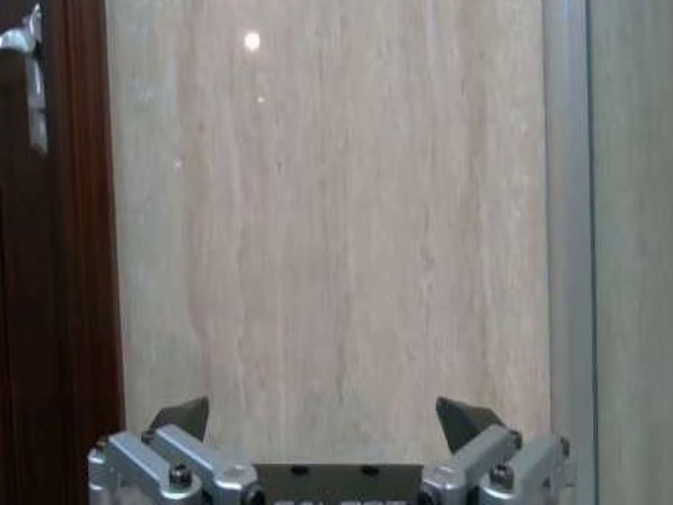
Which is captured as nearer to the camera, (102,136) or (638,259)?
(102,136)

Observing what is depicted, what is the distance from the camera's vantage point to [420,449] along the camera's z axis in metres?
0.586

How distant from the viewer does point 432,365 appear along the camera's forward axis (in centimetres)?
58.5

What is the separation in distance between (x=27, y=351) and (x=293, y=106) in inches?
17.42

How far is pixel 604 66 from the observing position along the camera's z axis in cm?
57.4

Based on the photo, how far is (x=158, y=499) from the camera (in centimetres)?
12.6

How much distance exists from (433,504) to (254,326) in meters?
0.445

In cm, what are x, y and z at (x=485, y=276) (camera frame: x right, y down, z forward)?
(17.9, 2.1, 59.1)

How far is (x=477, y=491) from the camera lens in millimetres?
141

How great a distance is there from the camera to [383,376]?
1.894 feet

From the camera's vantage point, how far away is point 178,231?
543mm

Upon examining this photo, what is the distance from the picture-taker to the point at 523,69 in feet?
1.943

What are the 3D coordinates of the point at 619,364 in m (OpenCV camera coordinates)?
(0.346, 0.103, 0.610)

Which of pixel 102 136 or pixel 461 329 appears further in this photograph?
pixel 461 329

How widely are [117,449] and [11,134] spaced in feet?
2.033

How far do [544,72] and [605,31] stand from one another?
70 mm

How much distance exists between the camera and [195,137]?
0.543 m

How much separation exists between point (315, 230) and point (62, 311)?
1.189 feet

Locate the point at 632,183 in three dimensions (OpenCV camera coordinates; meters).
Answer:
(0.359, -0.063, 0.606)

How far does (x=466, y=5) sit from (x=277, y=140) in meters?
0.256

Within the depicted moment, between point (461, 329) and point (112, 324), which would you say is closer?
point (112, 324)
